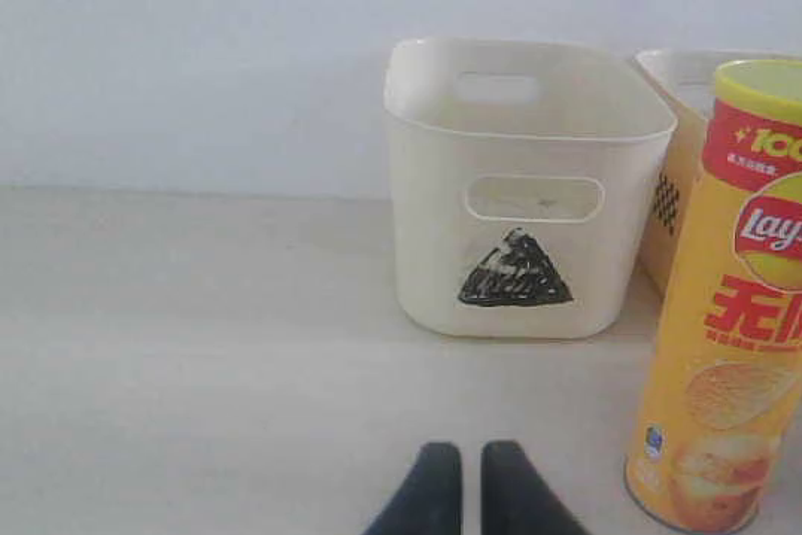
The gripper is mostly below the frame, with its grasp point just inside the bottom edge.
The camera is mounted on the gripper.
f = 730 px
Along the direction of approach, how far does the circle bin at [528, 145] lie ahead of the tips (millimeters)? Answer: 293 millimeters
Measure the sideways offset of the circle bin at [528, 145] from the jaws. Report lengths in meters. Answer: right 0.027 meters
